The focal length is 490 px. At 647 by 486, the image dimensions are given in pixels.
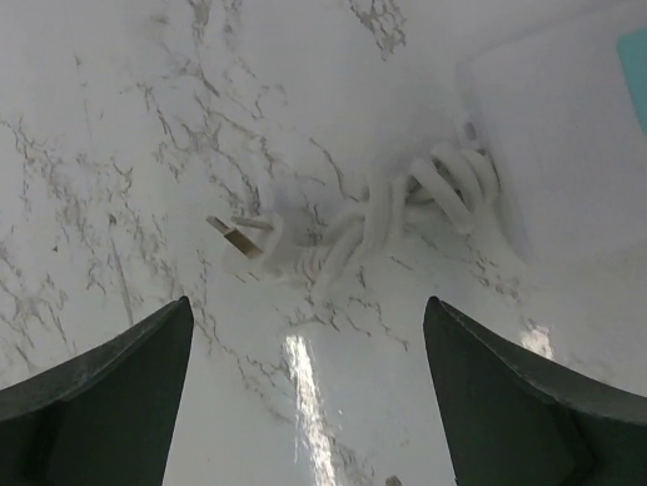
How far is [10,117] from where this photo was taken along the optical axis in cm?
25.3

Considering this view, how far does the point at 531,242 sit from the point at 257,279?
116 millimetres

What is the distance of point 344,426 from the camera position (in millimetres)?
211

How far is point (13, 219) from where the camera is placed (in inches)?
9.94

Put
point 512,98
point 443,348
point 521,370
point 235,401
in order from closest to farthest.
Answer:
point 521,370, point 443,348, point 512,98, point 235,401

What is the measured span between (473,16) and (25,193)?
0.232 metres

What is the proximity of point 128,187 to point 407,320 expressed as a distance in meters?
0.146

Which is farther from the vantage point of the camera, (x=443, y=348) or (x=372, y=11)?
(x=372, y=11)

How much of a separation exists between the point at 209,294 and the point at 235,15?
12.9 cm

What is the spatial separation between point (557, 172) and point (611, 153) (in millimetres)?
20

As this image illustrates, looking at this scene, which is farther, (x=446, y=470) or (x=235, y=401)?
(x=235, y=401)

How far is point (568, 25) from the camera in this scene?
189 millimetres

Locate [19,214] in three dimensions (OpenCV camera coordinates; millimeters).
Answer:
(-160, -15, 252)

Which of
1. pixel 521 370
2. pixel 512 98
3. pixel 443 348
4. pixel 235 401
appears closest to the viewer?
pixel 521 370

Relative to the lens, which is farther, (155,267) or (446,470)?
(155,267)

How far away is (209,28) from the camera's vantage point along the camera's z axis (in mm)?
225

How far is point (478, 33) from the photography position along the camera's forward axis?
0.198 metres

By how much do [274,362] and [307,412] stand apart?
0.086 feet

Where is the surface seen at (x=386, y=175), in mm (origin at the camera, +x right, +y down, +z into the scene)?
(26, -28, 206)

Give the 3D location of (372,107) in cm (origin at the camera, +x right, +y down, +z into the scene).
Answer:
(2.1, -5.7, 20.8)

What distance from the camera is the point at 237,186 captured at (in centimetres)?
22.2

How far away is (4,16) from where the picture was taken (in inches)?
9.98

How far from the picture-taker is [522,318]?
0.636 ft
